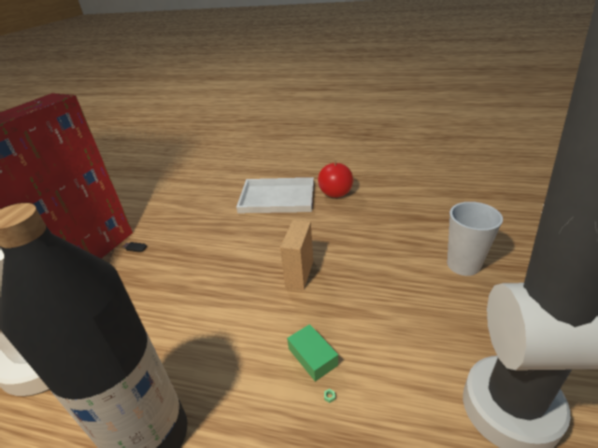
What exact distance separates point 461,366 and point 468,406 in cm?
6.4

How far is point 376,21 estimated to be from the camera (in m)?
2.402

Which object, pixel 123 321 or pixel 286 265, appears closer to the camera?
pixel 123 321

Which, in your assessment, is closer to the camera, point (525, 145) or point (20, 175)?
point (20, 175)

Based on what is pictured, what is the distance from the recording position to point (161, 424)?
389mm

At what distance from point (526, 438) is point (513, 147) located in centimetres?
75.7

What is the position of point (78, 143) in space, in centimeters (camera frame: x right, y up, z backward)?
(-35.7, 13.1, -62.4)

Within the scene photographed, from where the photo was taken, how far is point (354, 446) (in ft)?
1.375

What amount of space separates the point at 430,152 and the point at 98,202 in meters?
0.746

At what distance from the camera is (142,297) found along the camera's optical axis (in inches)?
24.55

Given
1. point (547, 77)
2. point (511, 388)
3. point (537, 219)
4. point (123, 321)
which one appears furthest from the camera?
point (547, 77)

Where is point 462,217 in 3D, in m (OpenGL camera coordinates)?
(0.261, 0.010, -0.612)

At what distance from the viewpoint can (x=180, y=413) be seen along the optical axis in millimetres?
432

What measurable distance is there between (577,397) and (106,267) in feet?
1.720

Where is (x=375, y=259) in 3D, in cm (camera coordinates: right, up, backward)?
(13.0, -6.1, -65.6)

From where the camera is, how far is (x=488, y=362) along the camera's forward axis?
450 mm

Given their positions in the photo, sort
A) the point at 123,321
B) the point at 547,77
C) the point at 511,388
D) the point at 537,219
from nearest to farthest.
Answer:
the point at 123,321 → the point at 511,388 → the point at 537,219 → the point at 547,77

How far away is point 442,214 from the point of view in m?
0.747

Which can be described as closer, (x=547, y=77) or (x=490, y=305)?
(x=490, y=305)

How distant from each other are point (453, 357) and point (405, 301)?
10.4 cm

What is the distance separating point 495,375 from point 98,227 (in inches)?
25.69

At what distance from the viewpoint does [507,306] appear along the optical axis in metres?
0.344

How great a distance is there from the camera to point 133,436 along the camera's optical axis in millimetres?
367
